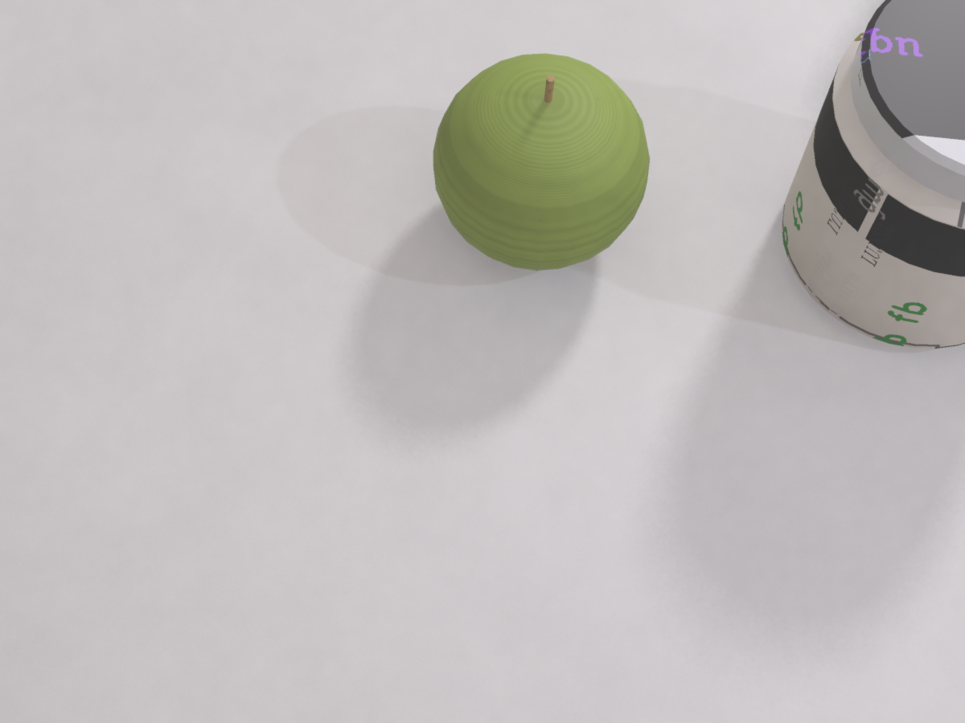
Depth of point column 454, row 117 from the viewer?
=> It's about 43.7 cm away.
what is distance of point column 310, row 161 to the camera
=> That's 49.4 cm.
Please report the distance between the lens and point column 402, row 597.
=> 41.8 cm, roughly.
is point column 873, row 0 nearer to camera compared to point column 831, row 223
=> Nope
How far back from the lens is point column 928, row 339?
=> The depth is 45.3 cm.
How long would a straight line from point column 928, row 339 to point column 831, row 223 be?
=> Best guess: 5.5 cm.
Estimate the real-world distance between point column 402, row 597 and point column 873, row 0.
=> roughly 30.3 cm
